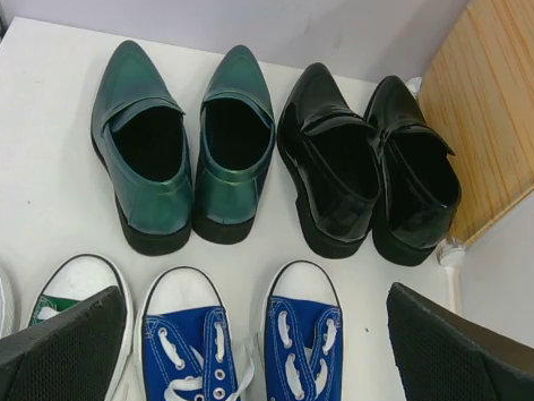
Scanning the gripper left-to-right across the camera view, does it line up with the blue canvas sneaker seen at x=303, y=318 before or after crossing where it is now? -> after
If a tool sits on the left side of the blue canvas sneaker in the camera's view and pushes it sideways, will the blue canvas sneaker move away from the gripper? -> yes
